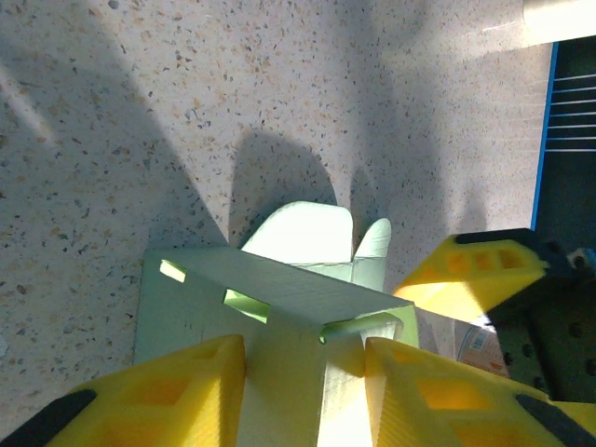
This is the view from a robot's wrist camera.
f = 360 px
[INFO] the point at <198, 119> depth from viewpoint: 15.7 cm
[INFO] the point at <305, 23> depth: 19.2 cm
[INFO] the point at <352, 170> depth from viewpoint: 23.6 cm
